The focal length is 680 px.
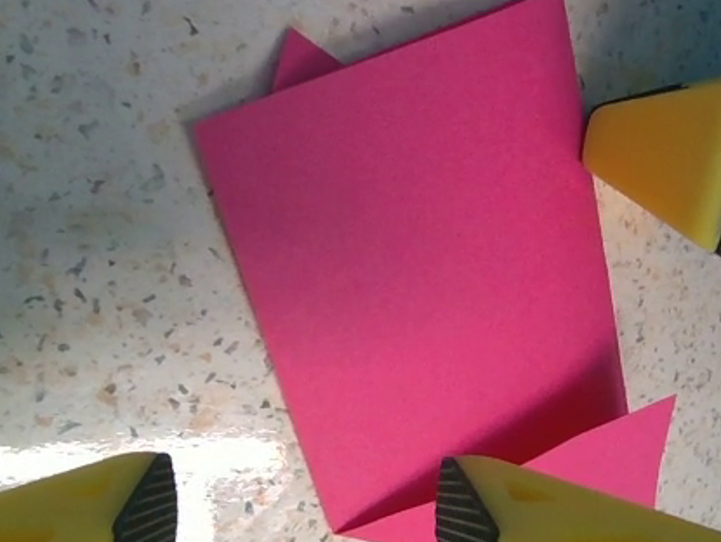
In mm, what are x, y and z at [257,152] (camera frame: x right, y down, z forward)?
(-19, -22, 126)

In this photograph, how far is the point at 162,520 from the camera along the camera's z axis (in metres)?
0.088

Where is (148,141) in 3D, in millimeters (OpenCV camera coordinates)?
(-37, -23, 114)

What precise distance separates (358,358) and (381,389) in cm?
1.0

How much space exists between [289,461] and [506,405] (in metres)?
0.061

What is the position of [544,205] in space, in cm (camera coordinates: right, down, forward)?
(4.5, -1.6, 16.9)

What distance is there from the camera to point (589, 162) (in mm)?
167

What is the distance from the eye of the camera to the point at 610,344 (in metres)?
0.197

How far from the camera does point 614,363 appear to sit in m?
0.200

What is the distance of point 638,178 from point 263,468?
0.339 feet

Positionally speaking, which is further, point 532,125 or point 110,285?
point 532,125

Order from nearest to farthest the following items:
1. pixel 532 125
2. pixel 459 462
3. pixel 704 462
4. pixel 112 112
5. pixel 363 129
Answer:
pixel 459 462 < pixel 112 112 < pixel 363 129 < pixel 532 125 < pixel 704 462

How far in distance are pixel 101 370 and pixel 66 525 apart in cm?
5.4

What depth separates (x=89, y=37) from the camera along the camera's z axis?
0.105 m

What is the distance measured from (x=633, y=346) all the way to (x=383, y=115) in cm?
11.6

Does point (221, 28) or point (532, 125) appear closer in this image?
point (221, 28)

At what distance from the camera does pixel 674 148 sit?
14.7 centimetres

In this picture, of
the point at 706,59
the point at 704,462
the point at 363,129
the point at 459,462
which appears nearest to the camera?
the point at 459,462

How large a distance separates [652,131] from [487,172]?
0.117 feet

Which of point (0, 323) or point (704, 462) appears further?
point (704, 462)

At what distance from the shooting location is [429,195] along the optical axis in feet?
0.489

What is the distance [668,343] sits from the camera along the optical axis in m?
0.218

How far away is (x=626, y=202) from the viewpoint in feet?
0.629
